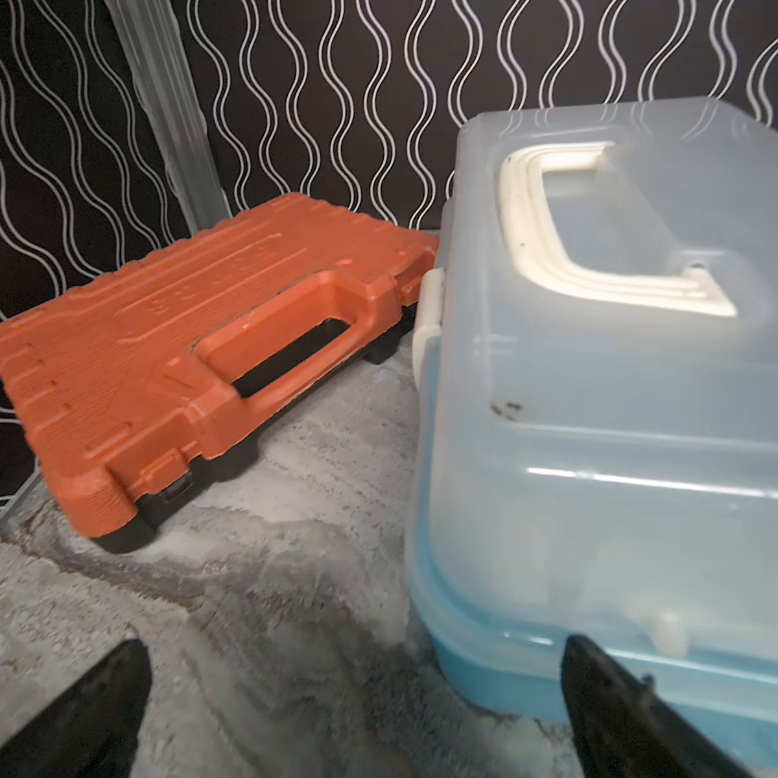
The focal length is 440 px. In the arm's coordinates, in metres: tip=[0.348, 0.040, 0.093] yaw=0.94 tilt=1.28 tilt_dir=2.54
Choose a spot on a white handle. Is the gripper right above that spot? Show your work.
White handle: pixel (690, 290)
Where the gripper would land: (385, 714)
Offset right in the image ≈ 0.099 m
Offset up in the image ≈ 0.072 m
Image right, in the arm's axes = (cos(yaw), sin(yaw)) = (cos(0.94), sin(0.94)) = (0.590, 0.808)
Image up, in the arm's axes = (-sin(yaw), cos(yaw)) = (-0.808, 0.590)
Move = offset right * image right + offset up * image up = 0.099 * (0.590, 0.808) + 0.072 * (-0.808, 0.590) = (0.000, 0.122) m
Goal = tip + move = (0.348, 0.040) + (0.000, 0.122) = (0.348, 0.162) m
Length of the move = sqrt(0.000^2 + 0.122^2) = 0.122 m
Lined up (within 0.02 m)? 0.122 >= 0.02, so no
